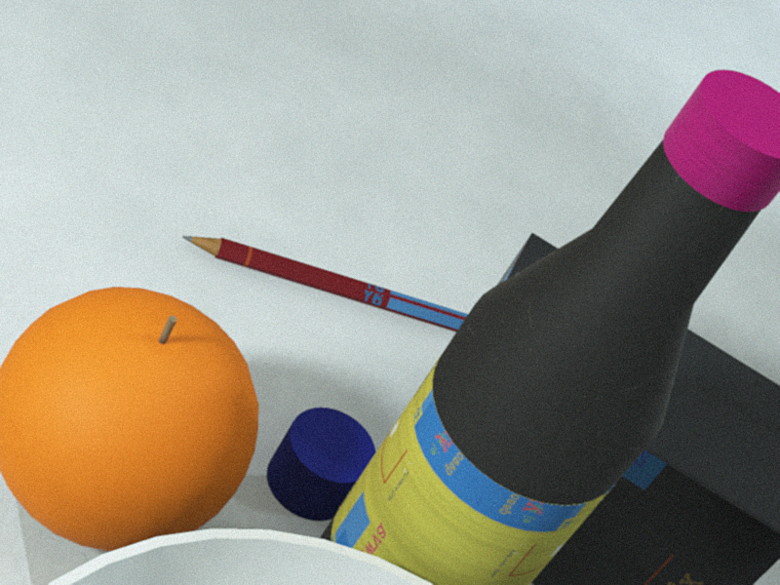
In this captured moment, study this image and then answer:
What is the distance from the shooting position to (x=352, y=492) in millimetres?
466

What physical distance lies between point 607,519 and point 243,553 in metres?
0.15

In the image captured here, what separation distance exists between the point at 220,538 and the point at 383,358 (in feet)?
0.62

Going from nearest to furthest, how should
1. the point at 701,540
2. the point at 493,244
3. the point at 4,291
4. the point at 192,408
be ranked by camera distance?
the point at 192,408 → the point at 701,540 → the point at 4,291 → the point at 493,244

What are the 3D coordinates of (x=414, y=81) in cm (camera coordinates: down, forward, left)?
(-9.9, 72.6, -1.2)

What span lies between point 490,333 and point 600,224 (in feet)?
0.14

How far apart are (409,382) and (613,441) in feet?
0.65

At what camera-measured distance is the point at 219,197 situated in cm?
61.7

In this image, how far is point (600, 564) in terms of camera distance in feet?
1.73

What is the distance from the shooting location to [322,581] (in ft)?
1.42

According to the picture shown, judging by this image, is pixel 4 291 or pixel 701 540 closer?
pixel 701 540

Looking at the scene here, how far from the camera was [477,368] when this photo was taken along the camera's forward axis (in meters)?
0.40

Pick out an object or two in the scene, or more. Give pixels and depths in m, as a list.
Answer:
- bottle (566, 361): 0.387 m
- pencil (330, 282): 0.599 m

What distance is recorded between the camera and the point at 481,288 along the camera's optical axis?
64.5 cm

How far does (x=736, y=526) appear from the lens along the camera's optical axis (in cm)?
49.7

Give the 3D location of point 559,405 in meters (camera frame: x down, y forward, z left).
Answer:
(0.028, 0.390, -0.043)

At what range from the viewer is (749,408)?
20.79 inches

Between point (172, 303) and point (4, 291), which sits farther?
point (4, 291)
